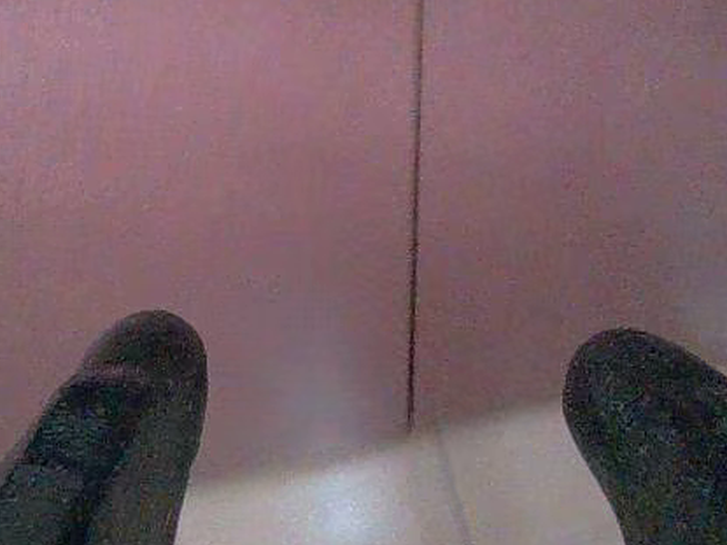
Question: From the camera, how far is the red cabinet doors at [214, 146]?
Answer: Looks like 319 mm.

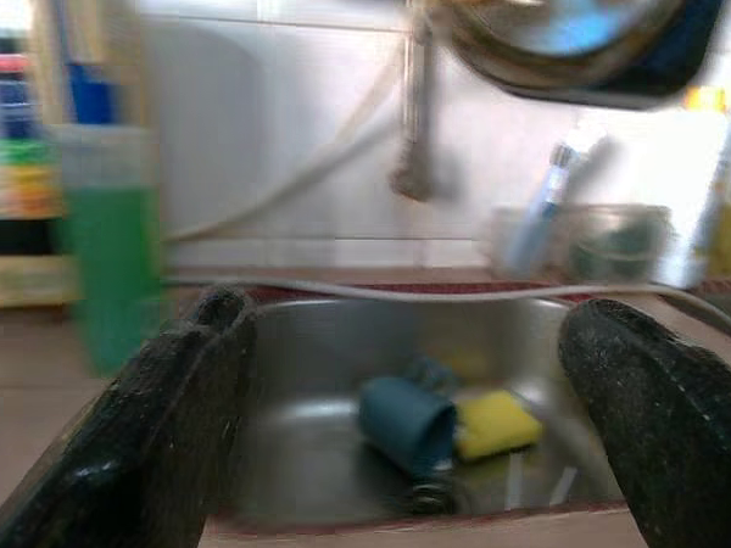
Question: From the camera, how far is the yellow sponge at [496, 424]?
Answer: Looks like 538 mm.

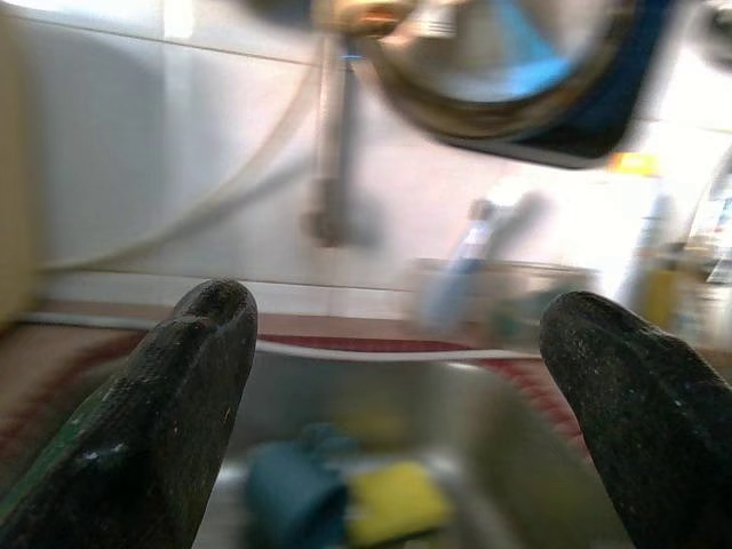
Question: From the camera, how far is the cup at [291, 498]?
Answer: Looks like 390 mm.

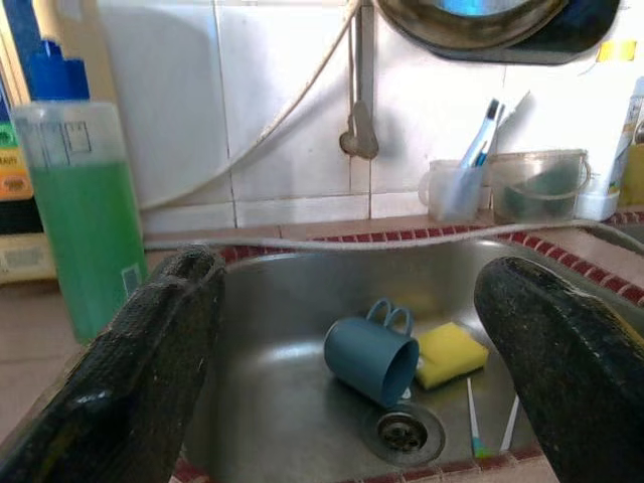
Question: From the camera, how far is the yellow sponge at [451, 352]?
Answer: Looks like 501 mm.

